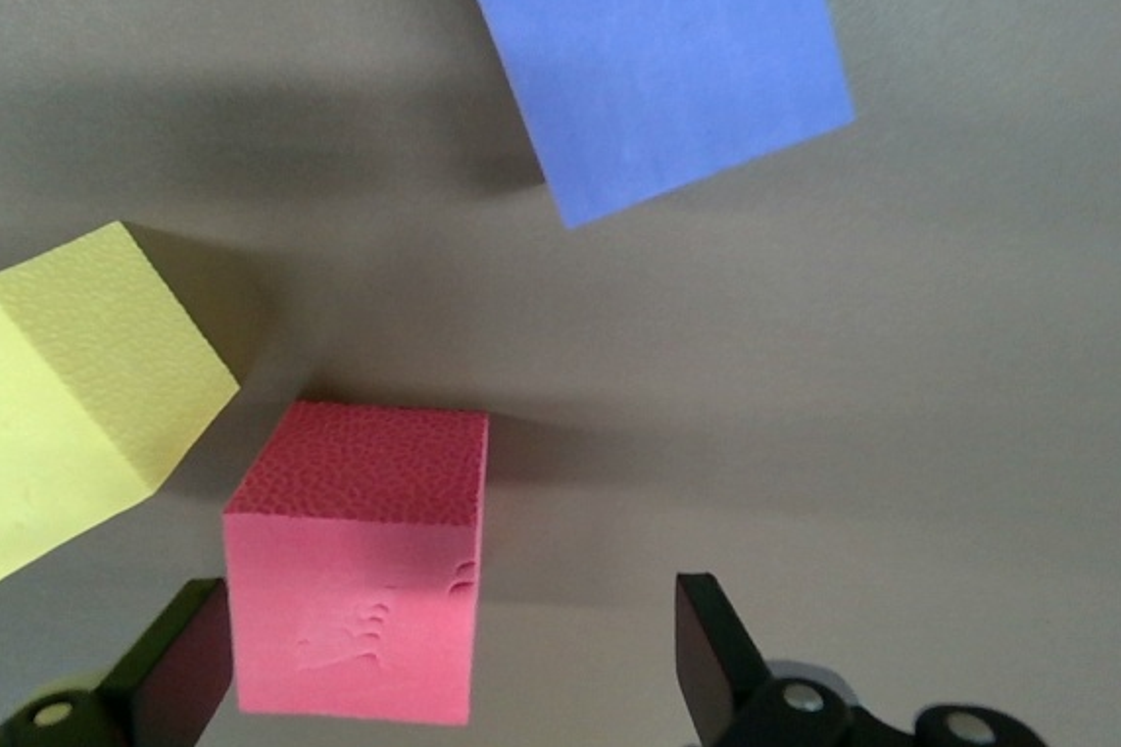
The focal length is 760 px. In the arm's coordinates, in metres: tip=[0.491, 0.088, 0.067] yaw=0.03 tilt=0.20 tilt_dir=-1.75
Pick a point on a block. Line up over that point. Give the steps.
Block: at (351, 520)
Where the gripper would land: (459, 542)
Error right in the picture ≈ -0.026 m
Error up in the picture ≈ 0.006 m
Picture right, in the arm's axes = (cos(yaw), sin(yaw)) = (cos(0.03), sin(0.03)) = (1.000, 0.030)
Picture up, in the arm's axes = (-sin(yaw), cos(yaw)) = (-0.030, 1.000)
Move = error right × picture right + error up × picture up = -0.026 × (1.000, 0.030) + 0.006 × (-0.030, 1.000) = (-0.026, 0.005) m
Target = tip + move = (0.491, 0.088) + (-0.026, 0.005) = (0.465, 0.093) m
Length of the move = √((-0.026)² + 0.005²) = 0.026 m
Lined up already (within 0.02 m)? 0.026 ≥ 0.02, so no
